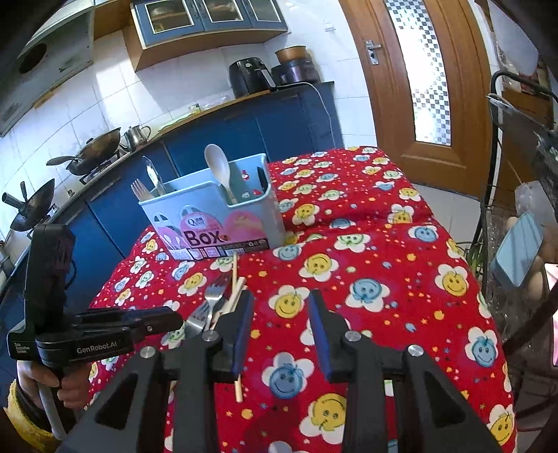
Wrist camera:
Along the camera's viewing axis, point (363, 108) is 120.0cm out.
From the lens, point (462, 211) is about 93.8cm away.
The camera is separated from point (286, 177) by 42.6cm.
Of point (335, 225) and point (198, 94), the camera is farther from point (198, 94).
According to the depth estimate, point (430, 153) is 106.0cm from the camera.
